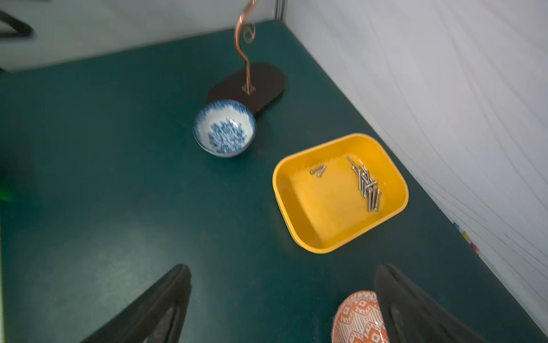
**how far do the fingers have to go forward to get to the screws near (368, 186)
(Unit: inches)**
12.4 in

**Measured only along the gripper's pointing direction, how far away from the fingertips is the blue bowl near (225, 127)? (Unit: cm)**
34.6 cm

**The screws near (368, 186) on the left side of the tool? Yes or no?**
No

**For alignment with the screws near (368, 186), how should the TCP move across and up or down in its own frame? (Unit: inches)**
Right: 8.0 in / down: 5.6 in

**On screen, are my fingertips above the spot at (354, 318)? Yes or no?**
Yes

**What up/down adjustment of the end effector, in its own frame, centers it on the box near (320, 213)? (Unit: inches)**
Down: 6.7 in

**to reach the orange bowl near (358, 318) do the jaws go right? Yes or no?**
Yes

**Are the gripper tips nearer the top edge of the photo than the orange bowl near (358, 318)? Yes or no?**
Yes

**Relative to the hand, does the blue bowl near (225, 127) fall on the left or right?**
Left

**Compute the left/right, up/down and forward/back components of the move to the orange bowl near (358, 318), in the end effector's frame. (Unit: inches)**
Right: 5.1 in / down: 10.0 in / forward: 4.6 in

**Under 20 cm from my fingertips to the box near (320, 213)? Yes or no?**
No

